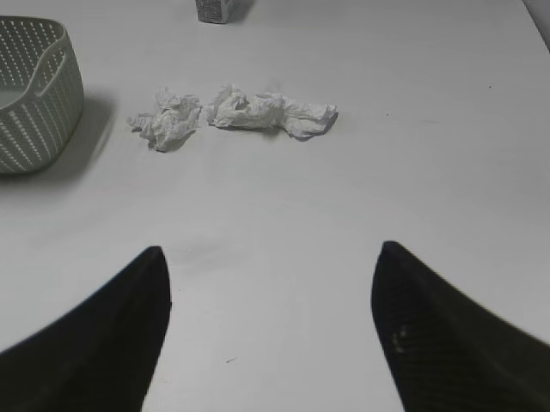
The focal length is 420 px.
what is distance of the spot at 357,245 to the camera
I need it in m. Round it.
~0.36m.
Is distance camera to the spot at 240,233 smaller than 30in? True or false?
True.
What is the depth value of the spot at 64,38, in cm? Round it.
~40cm.
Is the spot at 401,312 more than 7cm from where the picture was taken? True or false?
True.
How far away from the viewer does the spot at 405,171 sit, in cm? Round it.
~41cm.
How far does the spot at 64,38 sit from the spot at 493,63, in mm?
~468mm.
